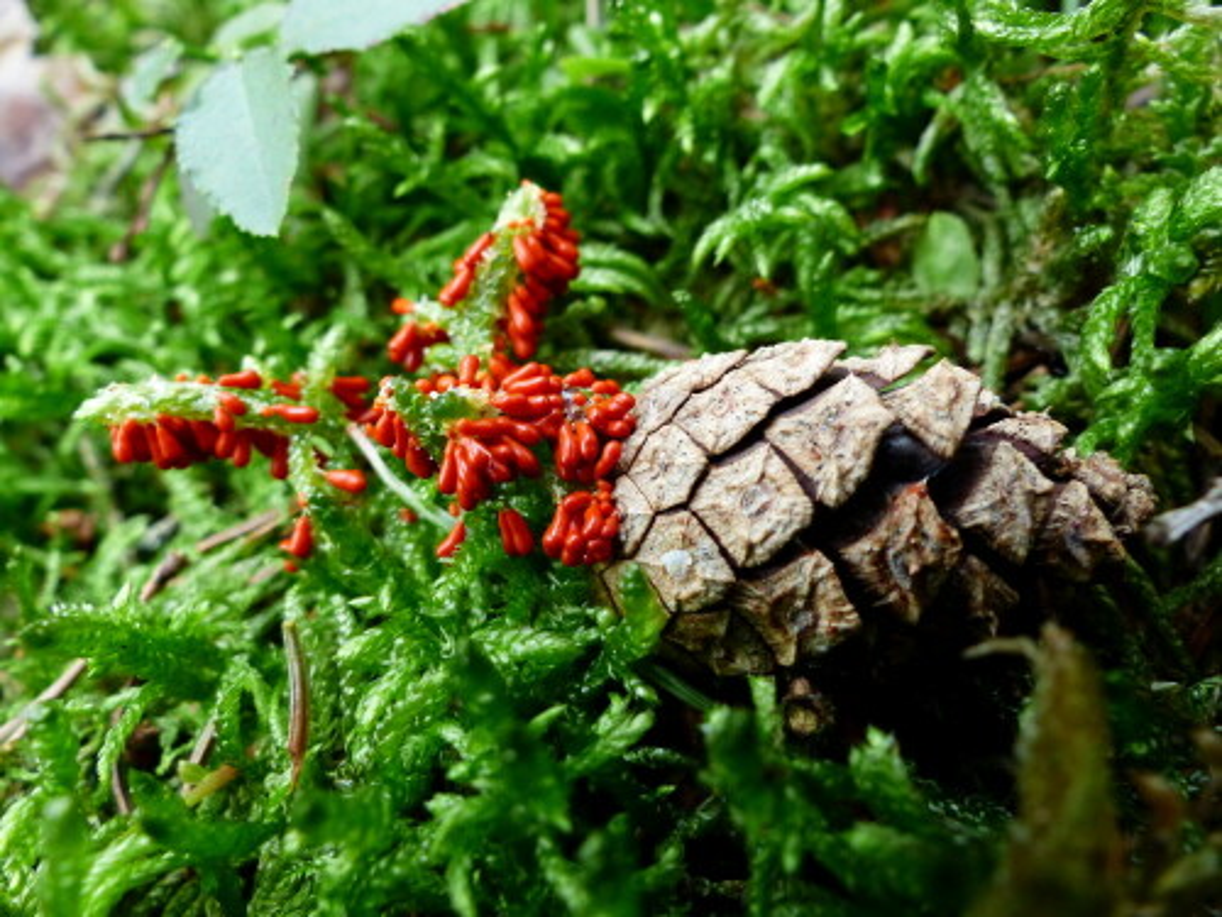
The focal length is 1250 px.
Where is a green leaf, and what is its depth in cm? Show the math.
Location: (243, 140)
Opposite edges: (243, 228), (248, 55)
Span in pixels = √((248 − 243)² + (228 − 55)²) = 173 px
True span ≈ 1.6 cm
Distance = focal length × true span / span in pixels = 1250 × 1.6 / 173 = 11.6 cm
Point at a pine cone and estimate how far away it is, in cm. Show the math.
Location: (849, 502)
Opposite edges: (619, 502), (1152, 502)
Span in pixels = 1152 − 619 = 533 px
True span ≈ 3.7 cm
Distance = focal length × true span / span in pixels = 1250 × 3.7 / 533 = 8.7 cm
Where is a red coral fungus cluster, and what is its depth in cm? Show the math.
Location: (472, 387)
Opposite edges: (116, 441), (614, 382)
Span in pixels = √((614 − 116)² + (441 − 382)²) = 501 px
True span ≈ 4.2 cm
Distance = focal length × true span / span in pixels = 1250 × 4.2 / 501 = 10.5 cm
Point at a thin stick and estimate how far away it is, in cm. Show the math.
Location: (296, 698)
Opposite edges: (294, 622), (294, 788)
Span in pixels = 788 − 622 = 166 px
True span ≈ 1.3 cm
Distance = focal length × true span / span in pixels = 1250 × 1.3 / 166 = 9.8 cm
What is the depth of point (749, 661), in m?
0.089
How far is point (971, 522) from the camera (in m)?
0.086
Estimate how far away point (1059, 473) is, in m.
0.089
